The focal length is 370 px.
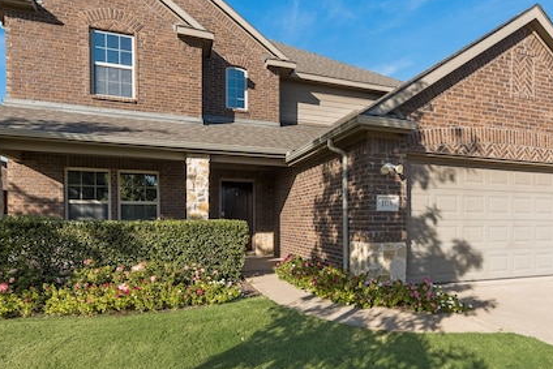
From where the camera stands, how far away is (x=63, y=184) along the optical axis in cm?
1059

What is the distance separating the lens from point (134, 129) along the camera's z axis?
952 centimetres

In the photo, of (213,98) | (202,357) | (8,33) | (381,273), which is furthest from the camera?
(213,98)

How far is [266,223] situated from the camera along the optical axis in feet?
40.7

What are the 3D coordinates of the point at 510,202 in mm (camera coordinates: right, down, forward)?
(5394, 422, 7871)

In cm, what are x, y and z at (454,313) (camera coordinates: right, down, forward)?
(287, 207, 555)

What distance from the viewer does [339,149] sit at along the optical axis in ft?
25.0

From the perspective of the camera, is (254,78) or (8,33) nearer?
(8,33)

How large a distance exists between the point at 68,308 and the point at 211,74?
867 cm

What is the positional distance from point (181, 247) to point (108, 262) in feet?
4.17

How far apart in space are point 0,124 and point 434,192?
29.9 feet

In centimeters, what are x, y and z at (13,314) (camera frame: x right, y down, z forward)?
(-398, 201, 608)

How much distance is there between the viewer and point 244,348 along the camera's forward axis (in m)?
4.38

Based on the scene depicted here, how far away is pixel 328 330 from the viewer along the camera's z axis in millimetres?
4872

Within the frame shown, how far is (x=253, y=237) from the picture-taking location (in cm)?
1248

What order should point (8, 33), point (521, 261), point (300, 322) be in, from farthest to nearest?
point (8, 33), point (521, 261), point (300, 322)

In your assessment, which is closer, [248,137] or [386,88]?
[248,137]

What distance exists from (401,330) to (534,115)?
6.42m

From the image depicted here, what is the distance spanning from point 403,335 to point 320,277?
8.60 ft

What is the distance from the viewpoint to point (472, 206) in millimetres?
7659

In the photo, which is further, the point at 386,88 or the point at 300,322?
the point at 386,88

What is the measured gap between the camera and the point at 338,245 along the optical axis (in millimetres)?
7689

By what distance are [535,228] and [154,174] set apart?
10176 mm
